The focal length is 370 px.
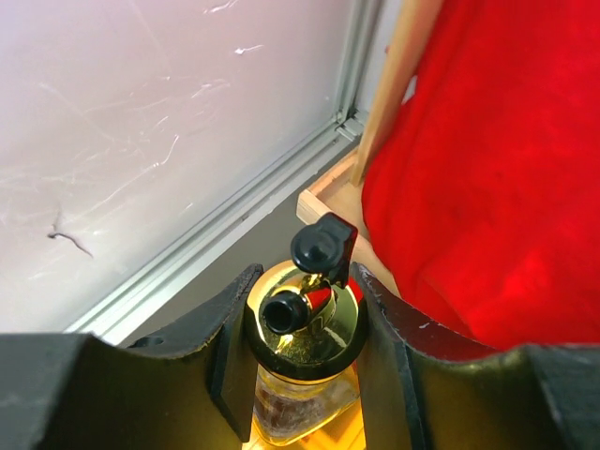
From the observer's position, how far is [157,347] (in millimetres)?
69

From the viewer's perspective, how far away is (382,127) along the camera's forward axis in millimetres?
437

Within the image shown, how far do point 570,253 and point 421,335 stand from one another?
140 millimetres

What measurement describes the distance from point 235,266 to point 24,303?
0.235 meters

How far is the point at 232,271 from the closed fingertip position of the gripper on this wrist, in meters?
0.348

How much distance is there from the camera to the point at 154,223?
0.479 meters

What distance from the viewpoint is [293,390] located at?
11.9 cm

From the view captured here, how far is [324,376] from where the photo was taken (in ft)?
0.336

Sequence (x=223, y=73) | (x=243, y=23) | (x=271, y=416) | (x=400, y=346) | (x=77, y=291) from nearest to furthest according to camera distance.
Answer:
(x=400, y=346) → (x=271, y=416) → (x=243, y=23) → (x=223, y=73) → (x=77, y=291)

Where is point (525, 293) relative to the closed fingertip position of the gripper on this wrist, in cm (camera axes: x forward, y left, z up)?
(4.2, -11.5, -1.7)

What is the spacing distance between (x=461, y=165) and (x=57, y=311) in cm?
48.2

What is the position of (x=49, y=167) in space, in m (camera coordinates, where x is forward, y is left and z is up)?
(0.312, 0.220, 0.050)

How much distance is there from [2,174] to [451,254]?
1.167 ft

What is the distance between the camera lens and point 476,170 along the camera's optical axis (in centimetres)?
26.8

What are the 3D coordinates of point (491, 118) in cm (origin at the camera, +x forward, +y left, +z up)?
(26.1, -13.4, 7.7)

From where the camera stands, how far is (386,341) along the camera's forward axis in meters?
0.079

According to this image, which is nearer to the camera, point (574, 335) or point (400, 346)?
point (400, 346)

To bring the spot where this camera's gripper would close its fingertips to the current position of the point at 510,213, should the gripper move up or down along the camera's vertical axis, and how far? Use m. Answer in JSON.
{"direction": "up", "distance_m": 0.027}

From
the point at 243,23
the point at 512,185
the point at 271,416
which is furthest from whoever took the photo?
the point at 243,23

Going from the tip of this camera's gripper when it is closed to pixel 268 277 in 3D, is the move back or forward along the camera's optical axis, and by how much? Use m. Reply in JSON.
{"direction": "back", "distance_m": 0.035}

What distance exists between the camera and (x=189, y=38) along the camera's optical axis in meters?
0.331

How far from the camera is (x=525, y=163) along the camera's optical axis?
223mm

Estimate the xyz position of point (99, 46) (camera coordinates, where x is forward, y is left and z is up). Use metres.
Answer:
(0.276, 0.156, 0.136)

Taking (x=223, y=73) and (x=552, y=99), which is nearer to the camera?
(x=552, y=99)

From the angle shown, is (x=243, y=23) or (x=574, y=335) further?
(x=243, y=23)

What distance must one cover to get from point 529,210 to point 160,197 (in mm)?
393

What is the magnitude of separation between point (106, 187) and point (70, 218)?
0.154ft
